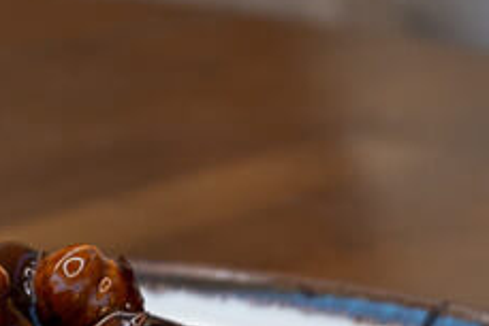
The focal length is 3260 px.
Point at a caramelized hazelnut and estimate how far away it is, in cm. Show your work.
Pixel: (82, 288)
Edge pixels: (35, 295), (135, 280)
Size in pixels = √((135 − 35)² + (295 − 280)²) = 101 px
Real size ≈ 1.5 cm
Distance = focal length × real size ÷ size in pixels = 3260 × 1.5 ÷ 101 = 48.4 cm
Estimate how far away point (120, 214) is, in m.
0.59
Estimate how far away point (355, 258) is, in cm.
56.4
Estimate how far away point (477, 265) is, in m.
0.56
